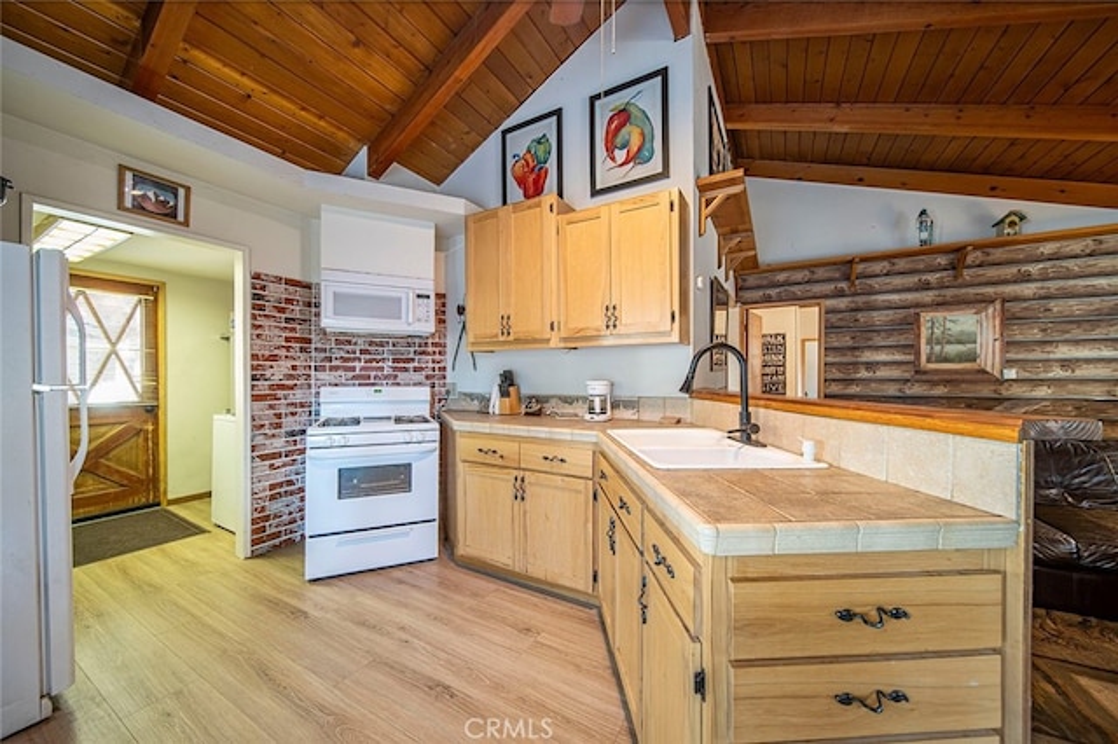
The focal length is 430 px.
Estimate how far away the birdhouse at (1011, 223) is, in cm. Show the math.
Edge pixels: (993, 223), (1025, 223)
True span ≈ 27.3 cm
Span in the image = 1025 - 993 = 32 px
Distance from the camera = focal length · true span / span in the image = 430 · 27.3 / 32 = 366.8 cm
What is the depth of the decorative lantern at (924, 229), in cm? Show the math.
Edge pixels: (924, 208), (924, 246)
True span ≈ 35.2 cm
Span in the image = 246 - 208 = 38 px
Distance from the camera = focal length · true span / span in the image = 430 · 35.2 / 38 = 398.3 cm
